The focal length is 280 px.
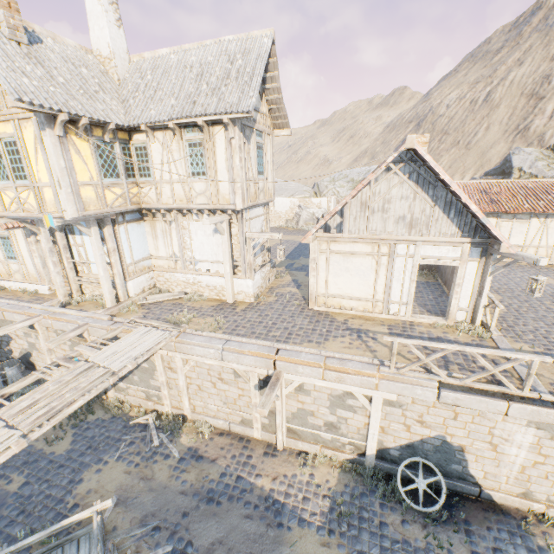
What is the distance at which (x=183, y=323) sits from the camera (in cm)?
1023

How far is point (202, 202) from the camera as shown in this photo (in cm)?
1073

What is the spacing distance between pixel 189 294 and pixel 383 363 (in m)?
8.40

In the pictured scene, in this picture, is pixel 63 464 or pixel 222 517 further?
pixel 63 464

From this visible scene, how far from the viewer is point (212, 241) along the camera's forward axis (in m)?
11.9

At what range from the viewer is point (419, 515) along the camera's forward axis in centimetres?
721

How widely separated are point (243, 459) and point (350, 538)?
3.53 metres

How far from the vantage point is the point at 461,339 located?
8953 mm

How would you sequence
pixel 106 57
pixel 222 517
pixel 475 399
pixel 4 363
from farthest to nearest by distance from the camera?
pixel 4 363 → pixel 106 57 → pixel 222 517 → pixel 475 399

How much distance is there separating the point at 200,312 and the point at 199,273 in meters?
2.09

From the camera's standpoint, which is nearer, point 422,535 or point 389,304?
point 422,535

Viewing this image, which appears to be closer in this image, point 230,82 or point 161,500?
point 161,500

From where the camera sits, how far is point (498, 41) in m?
67.6

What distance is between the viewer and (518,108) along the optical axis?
44.8 meters

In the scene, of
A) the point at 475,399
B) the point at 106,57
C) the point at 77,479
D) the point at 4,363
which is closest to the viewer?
the point at 475,399

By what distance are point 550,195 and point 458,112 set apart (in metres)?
51.5

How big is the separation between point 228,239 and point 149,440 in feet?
25.1

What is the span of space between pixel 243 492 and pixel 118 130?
42.0 feet

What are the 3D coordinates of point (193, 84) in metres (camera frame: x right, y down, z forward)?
(-3.03, -6.98, 10.04)

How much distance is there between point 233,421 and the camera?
9695mm

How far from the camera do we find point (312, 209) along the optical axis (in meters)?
28.2

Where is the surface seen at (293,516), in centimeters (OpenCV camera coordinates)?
(44, 627, 726)

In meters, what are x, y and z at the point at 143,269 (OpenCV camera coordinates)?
(-6.18, -0.34, 12.80)
